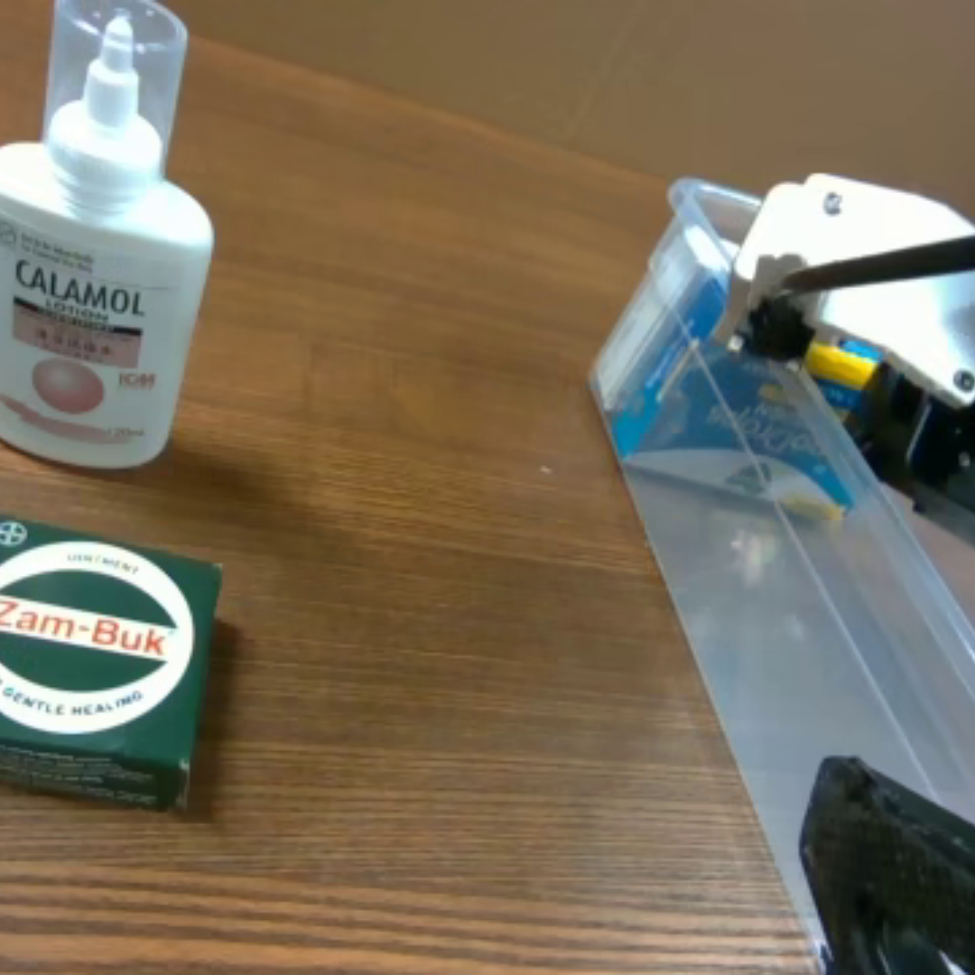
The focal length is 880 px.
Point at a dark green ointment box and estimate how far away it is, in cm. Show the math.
Position in the image: (55, 700)
Opposite edges: (37, 785), (79, 534)
Size in the image = sqrt((79 - 37)^2 + (785 - 534)^2) = 254 px
Physical size ≈ 6.4 cm
Distance = focal length * physical size / size in the image = 880 * 6.4 / 254 = 22.2 cm
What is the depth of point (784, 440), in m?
0.282
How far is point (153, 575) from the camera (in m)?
0.235
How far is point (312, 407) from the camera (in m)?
0.345
